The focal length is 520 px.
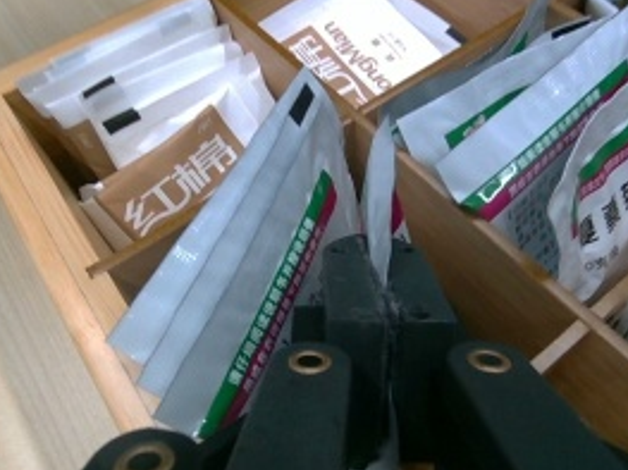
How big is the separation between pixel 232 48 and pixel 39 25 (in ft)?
0.605

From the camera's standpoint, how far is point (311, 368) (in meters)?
0.068

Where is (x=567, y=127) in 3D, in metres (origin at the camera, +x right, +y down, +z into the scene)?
(0.056, -0.024, 0.114)

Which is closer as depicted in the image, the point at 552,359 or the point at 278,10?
the point at 552,359

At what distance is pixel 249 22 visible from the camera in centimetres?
15.1

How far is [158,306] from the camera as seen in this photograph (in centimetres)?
8.9

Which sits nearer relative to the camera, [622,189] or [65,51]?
[622,189]

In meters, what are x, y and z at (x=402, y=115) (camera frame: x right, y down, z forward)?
(0.021, -0.028, 0.120)

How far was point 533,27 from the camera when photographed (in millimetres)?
135

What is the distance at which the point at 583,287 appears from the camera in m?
0.116

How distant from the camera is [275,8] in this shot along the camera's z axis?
6.92 inches

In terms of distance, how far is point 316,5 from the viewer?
7.03 inches

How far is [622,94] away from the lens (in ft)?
0.358

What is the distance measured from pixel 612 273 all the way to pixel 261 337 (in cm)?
8.5

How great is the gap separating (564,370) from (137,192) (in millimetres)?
118

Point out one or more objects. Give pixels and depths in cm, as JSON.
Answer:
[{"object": "brown sachet", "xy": [175, 182], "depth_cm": 15.0}, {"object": "divider", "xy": [466, 263], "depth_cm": 11.5}, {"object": "silver-green packets", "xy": [259, 254], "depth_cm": 9.9}]

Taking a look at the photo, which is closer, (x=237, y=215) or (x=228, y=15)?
(x=237, y=215)

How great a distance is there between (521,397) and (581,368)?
0.049 meters
